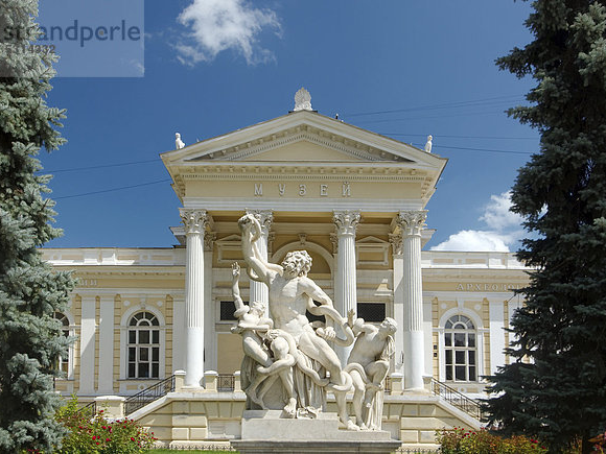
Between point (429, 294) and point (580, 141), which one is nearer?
point (580, 141)

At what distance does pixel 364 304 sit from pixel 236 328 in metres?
24.2

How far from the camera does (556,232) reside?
15.4 m

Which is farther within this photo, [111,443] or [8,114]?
[111,443]

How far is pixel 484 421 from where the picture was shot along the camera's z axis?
16.4 m

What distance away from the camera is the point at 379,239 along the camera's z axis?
34.6m

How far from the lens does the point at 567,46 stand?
16.4 meters

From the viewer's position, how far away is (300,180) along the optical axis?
30500 millimetres

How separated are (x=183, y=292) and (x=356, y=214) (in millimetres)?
9674

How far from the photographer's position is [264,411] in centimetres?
1037

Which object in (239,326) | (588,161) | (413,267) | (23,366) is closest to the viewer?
(239,326)

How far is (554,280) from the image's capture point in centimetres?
1557

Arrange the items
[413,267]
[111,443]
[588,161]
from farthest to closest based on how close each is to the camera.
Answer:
[413,267]
[111,443]
[588,161]

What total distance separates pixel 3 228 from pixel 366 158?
757 inches

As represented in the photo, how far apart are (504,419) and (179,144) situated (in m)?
19.8

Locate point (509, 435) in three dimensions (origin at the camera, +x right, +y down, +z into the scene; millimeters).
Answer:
(4023, 4073, 15305)

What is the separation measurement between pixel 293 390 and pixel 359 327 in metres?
1.33

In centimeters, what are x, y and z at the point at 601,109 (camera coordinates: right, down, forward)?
(603, -239, 1589)

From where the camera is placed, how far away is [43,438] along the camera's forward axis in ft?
44.3

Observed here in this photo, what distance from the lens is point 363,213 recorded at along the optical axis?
101 feet

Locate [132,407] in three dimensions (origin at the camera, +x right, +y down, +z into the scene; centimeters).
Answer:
(-637, 674, 2921)

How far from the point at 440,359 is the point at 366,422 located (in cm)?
2528

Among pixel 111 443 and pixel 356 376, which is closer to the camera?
pixel 356 376
